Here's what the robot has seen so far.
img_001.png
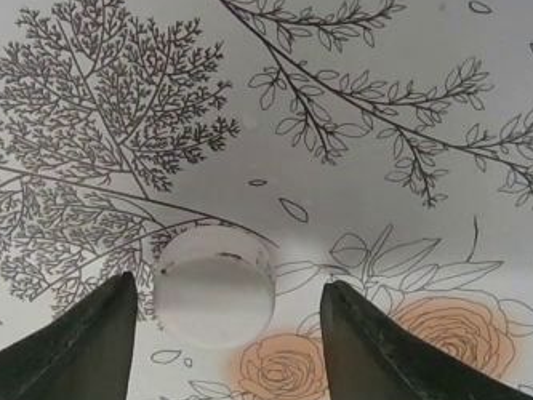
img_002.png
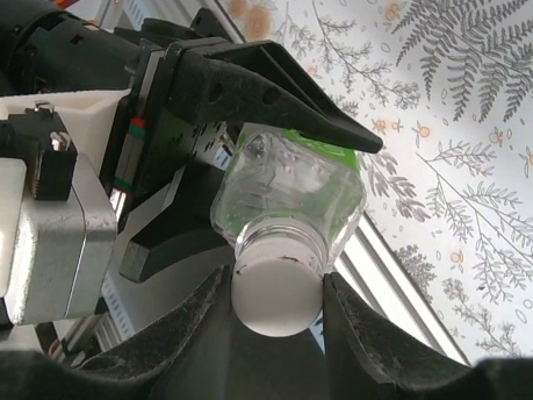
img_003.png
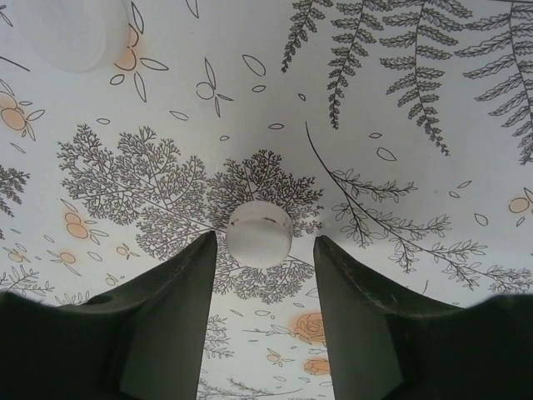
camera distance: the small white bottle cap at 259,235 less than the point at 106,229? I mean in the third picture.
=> Yes.
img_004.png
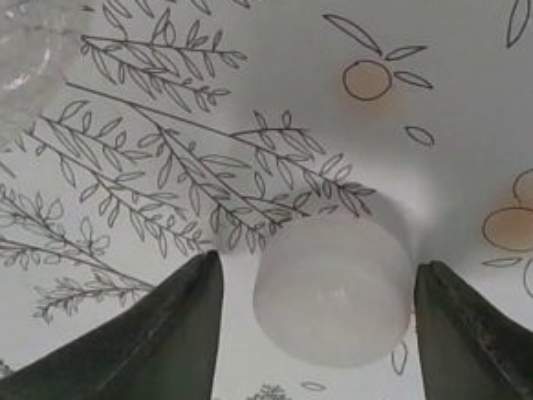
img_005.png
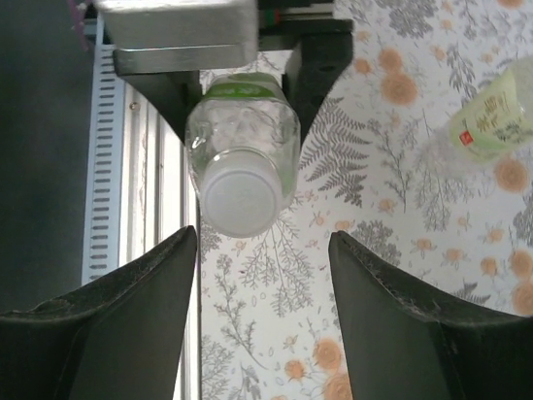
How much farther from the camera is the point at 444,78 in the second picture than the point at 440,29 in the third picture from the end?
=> 264 mm.
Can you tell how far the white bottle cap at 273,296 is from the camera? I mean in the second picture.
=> 139 mm.
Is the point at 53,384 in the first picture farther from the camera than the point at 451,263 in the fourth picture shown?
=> No.
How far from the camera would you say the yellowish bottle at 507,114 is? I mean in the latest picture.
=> 308 mm.
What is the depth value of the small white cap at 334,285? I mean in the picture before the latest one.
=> 138 mm.
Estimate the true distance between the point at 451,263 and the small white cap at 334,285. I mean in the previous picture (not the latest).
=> 27 mm.
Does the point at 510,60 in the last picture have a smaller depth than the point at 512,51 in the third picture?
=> No.
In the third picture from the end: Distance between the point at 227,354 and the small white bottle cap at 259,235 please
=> 117 mm.
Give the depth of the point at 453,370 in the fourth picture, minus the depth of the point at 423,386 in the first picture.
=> 21 mm.
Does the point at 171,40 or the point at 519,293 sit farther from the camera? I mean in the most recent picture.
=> The point at 519,293.
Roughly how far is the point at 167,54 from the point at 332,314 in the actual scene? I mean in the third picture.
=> 107 mm.
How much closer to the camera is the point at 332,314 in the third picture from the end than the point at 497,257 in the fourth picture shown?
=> 35 mm.
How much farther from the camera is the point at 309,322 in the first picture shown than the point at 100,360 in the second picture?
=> 90 mm.
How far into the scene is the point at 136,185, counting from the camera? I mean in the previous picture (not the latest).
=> 151 mm.
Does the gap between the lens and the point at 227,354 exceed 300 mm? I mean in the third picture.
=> No.
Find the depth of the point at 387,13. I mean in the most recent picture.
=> 507 mm.
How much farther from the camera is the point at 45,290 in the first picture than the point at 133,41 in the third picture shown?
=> 46 mm.
